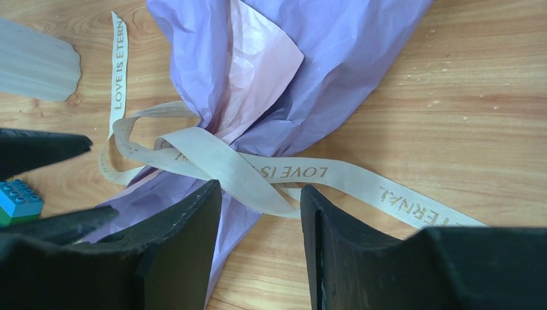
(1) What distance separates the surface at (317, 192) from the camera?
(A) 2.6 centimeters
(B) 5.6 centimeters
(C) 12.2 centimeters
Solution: C
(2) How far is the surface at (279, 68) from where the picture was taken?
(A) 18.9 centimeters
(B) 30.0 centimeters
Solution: A
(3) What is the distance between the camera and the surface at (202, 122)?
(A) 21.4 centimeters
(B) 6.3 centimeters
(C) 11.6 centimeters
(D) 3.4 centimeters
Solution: A
